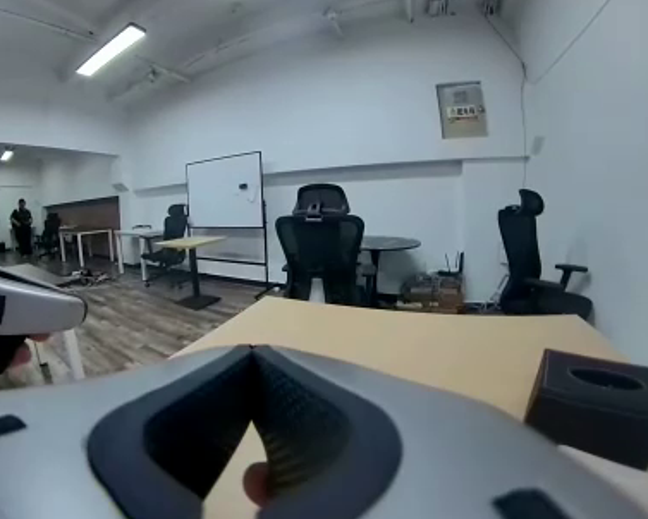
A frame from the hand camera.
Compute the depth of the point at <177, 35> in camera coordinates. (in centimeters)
Roughly 201.0 centimeters from the viewpoint.

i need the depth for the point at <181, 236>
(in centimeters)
About 306.0 centimeters from the camera.

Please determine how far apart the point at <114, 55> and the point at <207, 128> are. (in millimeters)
Estimated: 1500 millimeters.

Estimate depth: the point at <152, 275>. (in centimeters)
344.9 centimeters.

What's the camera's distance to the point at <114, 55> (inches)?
Looks like 60.9 inches.

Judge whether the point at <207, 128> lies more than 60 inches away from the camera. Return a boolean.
true

